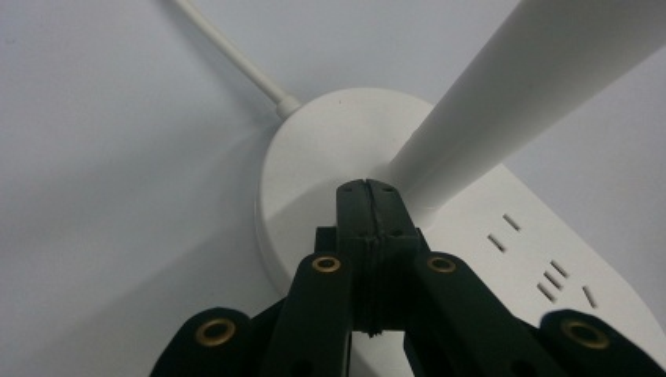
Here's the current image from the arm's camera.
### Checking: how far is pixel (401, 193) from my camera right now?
96mm

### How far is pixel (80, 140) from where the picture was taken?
133mm

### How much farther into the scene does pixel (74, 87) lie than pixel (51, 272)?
29mm

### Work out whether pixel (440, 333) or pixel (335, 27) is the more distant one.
pixel (335, 27)

